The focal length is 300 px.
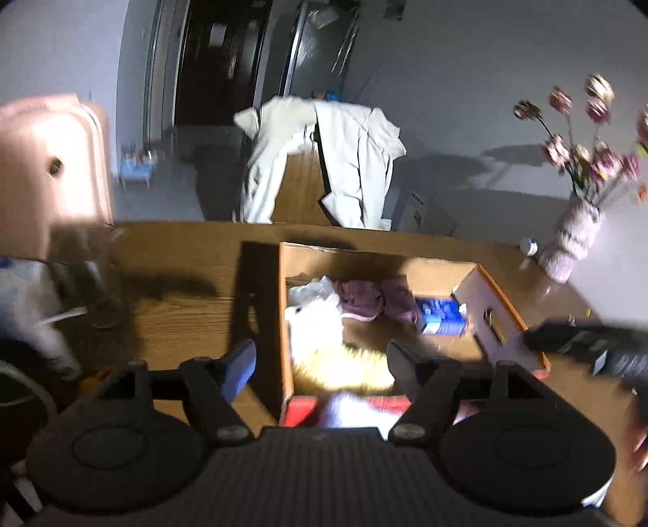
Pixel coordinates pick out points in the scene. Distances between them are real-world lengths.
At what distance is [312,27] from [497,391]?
3141 millimetres

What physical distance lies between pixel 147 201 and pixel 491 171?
2330 mm

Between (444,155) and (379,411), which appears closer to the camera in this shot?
(379,411)

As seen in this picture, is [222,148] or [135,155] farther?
[222,148]

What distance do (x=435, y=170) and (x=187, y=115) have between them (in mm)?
4004

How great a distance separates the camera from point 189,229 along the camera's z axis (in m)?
0.51

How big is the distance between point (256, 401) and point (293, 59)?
2990 millimetres

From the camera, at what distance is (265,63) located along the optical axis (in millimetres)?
3666

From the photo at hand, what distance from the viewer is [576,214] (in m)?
0.58

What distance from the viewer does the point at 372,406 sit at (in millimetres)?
216

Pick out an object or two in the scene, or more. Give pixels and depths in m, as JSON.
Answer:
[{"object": "wooden table", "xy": [182, 291], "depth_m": 0.387}]

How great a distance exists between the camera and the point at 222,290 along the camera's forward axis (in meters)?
0.41

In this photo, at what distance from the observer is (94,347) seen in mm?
278

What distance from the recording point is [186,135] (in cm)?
364.7

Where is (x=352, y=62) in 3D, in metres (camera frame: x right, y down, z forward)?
(0.284, -1.968, 2.367)

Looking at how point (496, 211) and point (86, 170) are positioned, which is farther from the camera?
point (496, 211)

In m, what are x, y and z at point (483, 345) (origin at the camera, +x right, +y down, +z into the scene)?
(0.249, 0.116, 0.410)

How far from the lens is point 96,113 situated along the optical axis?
0.944 feet
